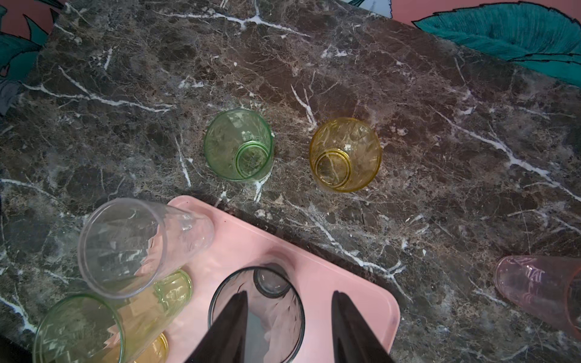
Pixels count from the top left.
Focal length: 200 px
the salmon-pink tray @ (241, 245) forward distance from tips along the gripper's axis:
186 mm
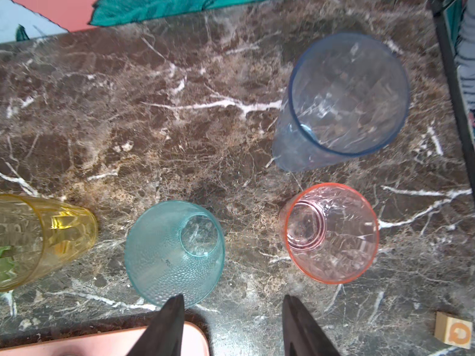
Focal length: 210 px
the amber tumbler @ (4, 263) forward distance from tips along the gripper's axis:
102 mm
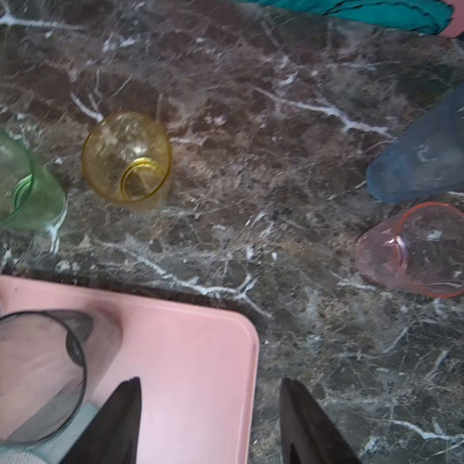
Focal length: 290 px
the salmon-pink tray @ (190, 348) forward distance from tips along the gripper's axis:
178 mm
